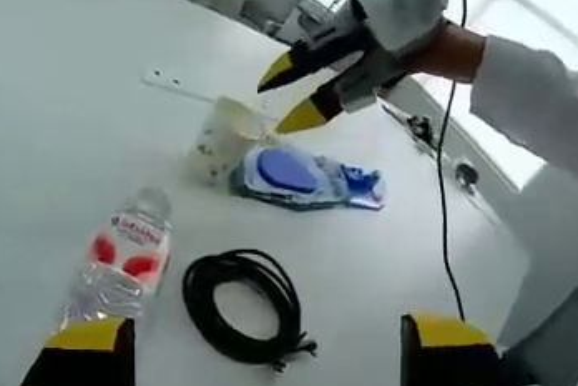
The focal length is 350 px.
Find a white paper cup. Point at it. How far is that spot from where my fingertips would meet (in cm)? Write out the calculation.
Where the fingertips would meet: at (261, 301), depth: about 12.4 cm
White paper cup: at (233, 127), depth: about 34.7 cm
Ahead = object depth - fingertip depth = 34.7 - 12.4 = 22.3 cm
Right of the fingertips: about -3.2 cm
Down from the fingertips: about -9.0 cm
Distance = sqrt(ahead^2 + right^2 + down^2) = sqrt(22.3^2 + (-3.2)^2 + (-9.0)^2) = 24.3 cm
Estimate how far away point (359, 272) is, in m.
0.440
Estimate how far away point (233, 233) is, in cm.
35.9
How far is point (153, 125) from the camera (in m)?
0.415
